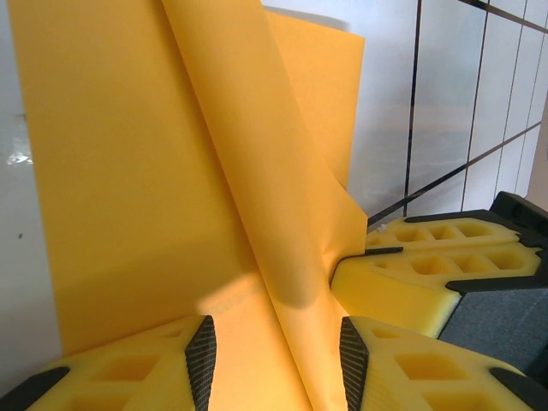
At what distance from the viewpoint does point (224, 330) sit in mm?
101

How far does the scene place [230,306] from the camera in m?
0.10

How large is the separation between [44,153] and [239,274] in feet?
0.19

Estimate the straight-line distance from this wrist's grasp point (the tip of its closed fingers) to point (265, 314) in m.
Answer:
0.02

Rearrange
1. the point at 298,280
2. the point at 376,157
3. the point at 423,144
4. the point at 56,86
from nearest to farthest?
the point at 56,86
the point at 298,280
the point at 376,157
the point at 423,144

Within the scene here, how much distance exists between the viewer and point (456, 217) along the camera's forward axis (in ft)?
0.45

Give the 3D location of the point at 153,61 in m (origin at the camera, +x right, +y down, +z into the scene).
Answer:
(-0.025, -0.031, 0.071)

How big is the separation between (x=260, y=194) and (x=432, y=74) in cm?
13.5

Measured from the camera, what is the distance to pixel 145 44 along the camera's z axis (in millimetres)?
69

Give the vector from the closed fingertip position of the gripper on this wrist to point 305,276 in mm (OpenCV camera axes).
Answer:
(9, -13, 10)

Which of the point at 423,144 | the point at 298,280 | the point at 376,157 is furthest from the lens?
the point at 423,144

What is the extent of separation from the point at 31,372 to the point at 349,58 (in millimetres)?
124

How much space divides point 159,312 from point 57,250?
0.03 meters

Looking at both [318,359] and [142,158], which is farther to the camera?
[318,359]

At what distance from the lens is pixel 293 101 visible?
0.293 ft

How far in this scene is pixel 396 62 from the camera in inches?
5.63

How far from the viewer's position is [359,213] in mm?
120

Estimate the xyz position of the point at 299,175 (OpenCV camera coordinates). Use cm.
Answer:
(0.8, -0.9, 9.6)

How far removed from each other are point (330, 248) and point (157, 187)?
6.4 centimetres

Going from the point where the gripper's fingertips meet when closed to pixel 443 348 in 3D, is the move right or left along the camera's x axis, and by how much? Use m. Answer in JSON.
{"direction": "right", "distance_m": 0.035}

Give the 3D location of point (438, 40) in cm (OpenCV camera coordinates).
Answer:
(8.4, -8.4, 16.9)

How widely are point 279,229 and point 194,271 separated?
2.5 centimetres

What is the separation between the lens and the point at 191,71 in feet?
0.24

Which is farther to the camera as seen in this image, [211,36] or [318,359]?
[318,359]

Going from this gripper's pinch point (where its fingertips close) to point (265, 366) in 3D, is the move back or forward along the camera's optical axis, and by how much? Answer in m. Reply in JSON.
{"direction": "forward", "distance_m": 0.026}

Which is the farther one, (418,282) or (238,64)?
(418,282)

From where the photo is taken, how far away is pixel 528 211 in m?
0.14
